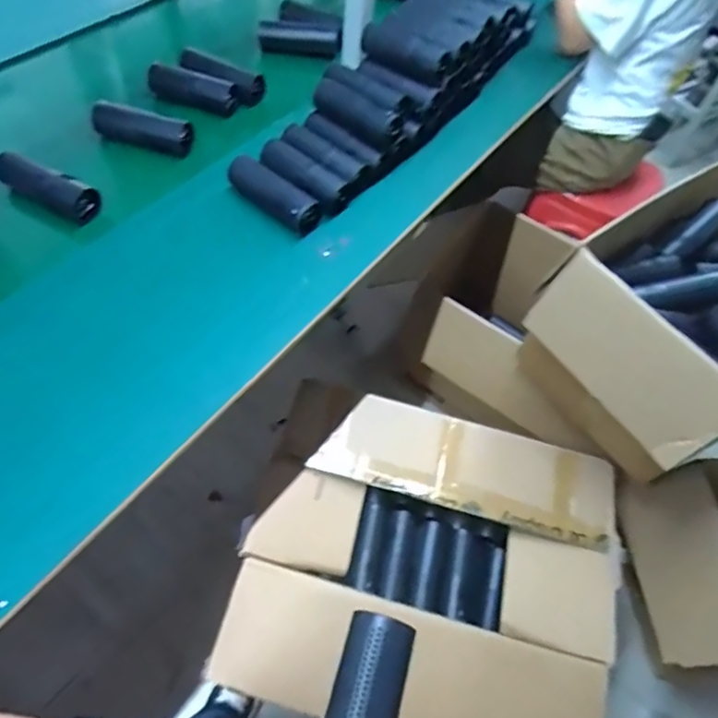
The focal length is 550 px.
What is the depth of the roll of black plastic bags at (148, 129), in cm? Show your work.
Edges: (91, 116), (193, 141)
Physical size ≈ 18.1 cm
Size in pixels = √((193 − 91)² + (141 − 116)²) = 105 px
Distance from the camera = focal length × physical size / size in pixels = 550 × 18.1 / 105 = 94.8 cm
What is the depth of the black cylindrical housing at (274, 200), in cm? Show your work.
Edges: (229, 165), (317, 224)
Physical size ≈ 16.9 cm
Size in pixels = √((317 − 229)² + (224 − 165)²) = 106 px
Distance from the camera = focal length × physical size / size in pixels = 550 × 16.9 / 106 = 87.7 cm
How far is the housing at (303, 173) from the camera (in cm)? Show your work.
Edges: (267, 142), (346, 207)
Physical size ≈ 16.9 cm
Size in pixels = √((346 − 267)² + (207 − 142)²) = 102 px
Distance from the camera = focal length × physical size / size in pixels = 550 × 16.9 / 102 = 91.1 cm
